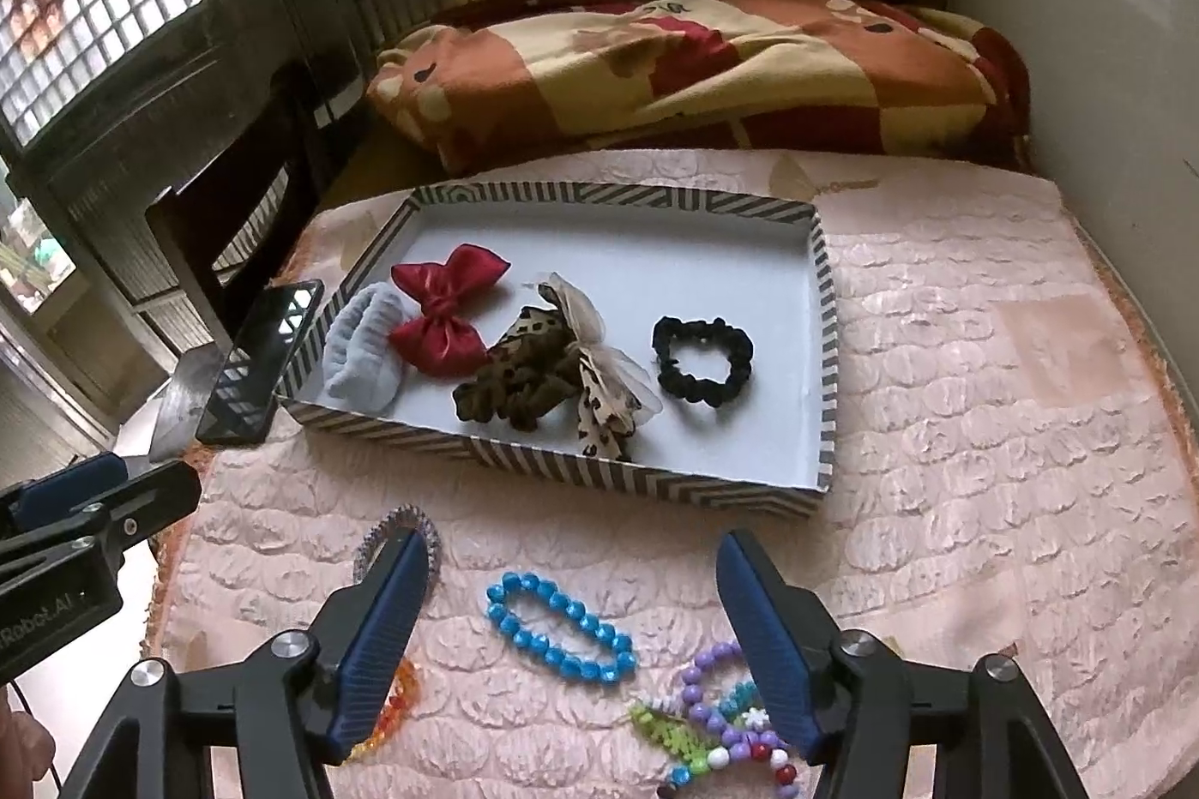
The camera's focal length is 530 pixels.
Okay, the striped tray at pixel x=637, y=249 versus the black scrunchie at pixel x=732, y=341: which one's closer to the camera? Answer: The black scrunchie.
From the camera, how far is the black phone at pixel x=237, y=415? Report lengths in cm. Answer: Estimated at 33.9 cm.
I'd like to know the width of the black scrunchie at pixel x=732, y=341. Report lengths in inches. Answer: About 2.1 in, judging by the image.
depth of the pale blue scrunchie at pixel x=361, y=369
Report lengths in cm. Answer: The pale blue scrunchie at pixel x=361, y=369 sits about 29.7 cm away.
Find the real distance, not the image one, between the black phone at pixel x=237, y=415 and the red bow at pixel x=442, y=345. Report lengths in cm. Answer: approx 17.1 cm
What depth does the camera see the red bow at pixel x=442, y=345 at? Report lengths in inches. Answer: Around 12.9 in.
